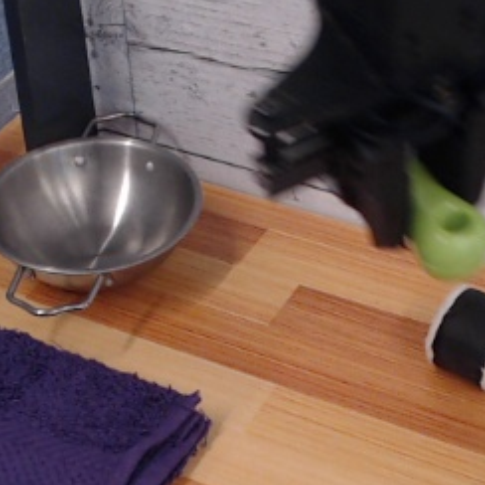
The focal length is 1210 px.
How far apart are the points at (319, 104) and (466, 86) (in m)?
0.050
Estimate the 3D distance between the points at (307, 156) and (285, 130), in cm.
1.8
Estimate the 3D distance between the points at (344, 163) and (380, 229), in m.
0.027
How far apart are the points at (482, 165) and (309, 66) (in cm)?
6.7
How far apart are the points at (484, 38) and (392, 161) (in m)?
0.041
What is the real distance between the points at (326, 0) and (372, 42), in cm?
2.6
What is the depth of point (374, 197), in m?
0.352
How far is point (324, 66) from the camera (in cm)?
33.2
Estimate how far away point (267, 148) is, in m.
0.334
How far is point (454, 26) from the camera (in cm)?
31.7
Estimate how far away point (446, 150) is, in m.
0.374
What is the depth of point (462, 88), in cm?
34.8
